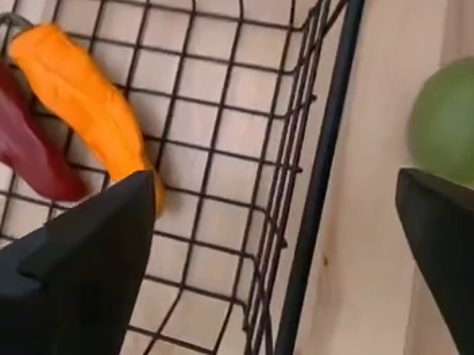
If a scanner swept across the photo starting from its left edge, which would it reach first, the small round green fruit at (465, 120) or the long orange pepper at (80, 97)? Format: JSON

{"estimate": "the long orange pepper"}

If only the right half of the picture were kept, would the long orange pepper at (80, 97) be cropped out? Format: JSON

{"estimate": "yes"}

